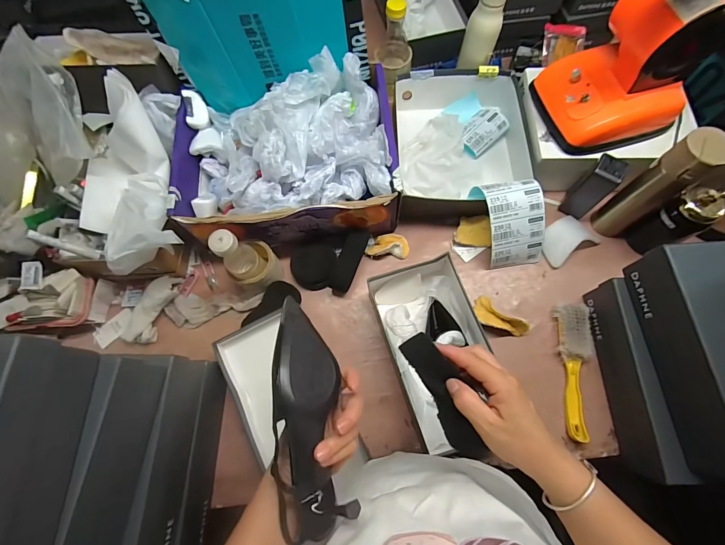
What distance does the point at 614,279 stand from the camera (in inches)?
22.27

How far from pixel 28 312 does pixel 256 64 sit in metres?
0.616

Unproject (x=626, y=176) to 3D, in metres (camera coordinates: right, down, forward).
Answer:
(0.465, -0.169, 0.603)

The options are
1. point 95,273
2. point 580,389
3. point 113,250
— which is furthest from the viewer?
point 95,273

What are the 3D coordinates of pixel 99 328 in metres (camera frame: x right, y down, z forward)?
(-0.515, 0.109, 0.672)

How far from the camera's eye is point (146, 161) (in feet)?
2.049

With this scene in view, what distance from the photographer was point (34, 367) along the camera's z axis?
29.8cm

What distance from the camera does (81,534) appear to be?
0.340 m

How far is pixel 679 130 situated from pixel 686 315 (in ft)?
1.260

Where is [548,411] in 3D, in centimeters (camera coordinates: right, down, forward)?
(32.4, 24.2, 59.6)

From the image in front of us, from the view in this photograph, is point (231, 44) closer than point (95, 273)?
Yes

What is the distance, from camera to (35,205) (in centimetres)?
64.5

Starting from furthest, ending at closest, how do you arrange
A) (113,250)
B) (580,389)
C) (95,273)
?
(95,273) > (580,389) > (113,250)

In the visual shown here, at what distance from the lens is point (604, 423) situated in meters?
0.579

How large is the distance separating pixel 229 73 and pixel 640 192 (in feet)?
2.522

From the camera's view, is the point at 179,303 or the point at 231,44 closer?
the point at 231,44

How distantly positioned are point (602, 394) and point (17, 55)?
1.114m

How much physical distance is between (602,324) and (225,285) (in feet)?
2.323

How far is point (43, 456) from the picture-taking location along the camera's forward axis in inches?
12.05

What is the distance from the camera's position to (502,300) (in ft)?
2.179

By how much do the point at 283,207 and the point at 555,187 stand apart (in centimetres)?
54.9

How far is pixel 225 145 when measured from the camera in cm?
66.9

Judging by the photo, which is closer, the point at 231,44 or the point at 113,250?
the point at 113,250
